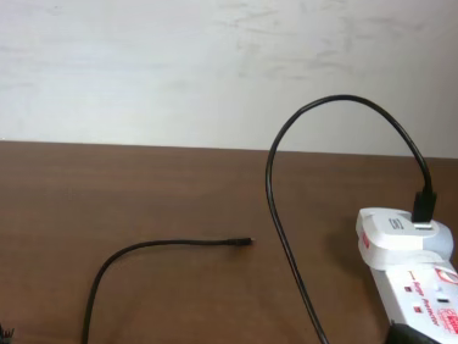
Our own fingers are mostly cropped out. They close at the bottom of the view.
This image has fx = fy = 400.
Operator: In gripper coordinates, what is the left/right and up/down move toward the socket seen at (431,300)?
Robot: 18.7 cm to the right, 13.6 cm down
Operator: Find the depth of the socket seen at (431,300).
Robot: 31.4 cm
